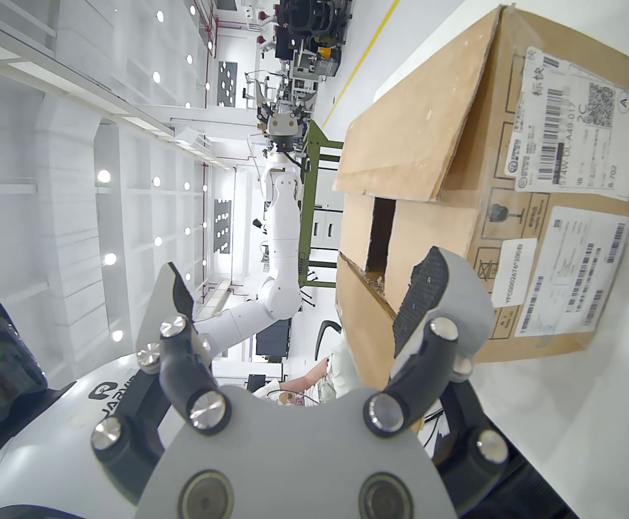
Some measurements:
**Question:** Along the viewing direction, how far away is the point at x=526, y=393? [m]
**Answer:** 0.237 m.

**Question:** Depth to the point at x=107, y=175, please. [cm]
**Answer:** Estimated at 432.9 cm.

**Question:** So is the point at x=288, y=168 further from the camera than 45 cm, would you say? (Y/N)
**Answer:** Y.

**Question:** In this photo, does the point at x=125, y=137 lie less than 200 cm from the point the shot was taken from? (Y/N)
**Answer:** N.

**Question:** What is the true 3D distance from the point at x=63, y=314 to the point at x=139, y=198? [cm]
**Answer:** Somewhere around 258.2 cm.

